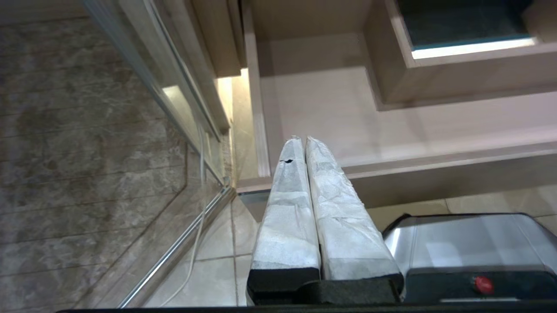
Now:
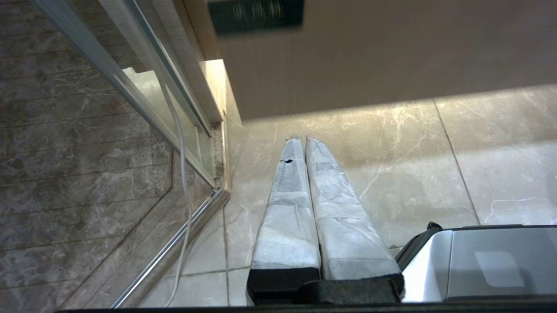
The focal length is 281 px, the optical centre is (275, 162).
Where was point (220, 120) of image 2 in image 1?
[228, 127]
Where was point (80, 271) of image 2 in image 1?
[109, 256]
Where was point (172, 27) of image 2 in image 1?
[194, 54]
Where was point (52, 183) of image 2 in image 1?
[83, 181]
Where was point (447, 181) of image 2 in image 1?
hidden
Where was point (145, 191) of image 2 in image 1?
[163, 188]
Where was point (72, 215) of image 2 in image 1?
[100, 209]
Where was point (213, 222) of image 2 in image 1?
[223, 215]
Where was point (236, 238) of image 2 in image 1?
[242, 229]
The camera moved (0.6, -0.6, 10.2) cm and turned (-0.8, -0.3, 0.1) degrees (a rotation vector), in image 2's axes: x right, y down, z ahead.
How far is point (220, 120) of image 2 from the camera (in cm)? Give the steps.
Same point in image 1: (228, 127)
Lens distortion: small
With the camera's turn undone = (228, 127) rotated by (0.8, 0.3, -0.1) degrees = (229, 123)
Shift in x = 229 − 220 = 9 px, too small to triangulate
Estimated depth ≈ 68.1 cm
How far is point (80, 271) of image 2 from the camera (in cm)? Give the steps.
Same point in image 1: (109, 256)
Lens distortion: small
With the camera's turn undone = (109, 256) rotated by (0.8, 0.3, -0.1) degrees = (112, 252)
Shift in x = 112 − 80 = 32 px
Pixels from centre = 112 − 275 = -163 px
Depth = (focal length × move right − pixels from centre × move ahead) / shift = (281 × 0.6 − (-163) × 10.2) / 32 = (168.6 − (-1662.6)) / 32 = 1831.2 / 32 = 57.2 cm
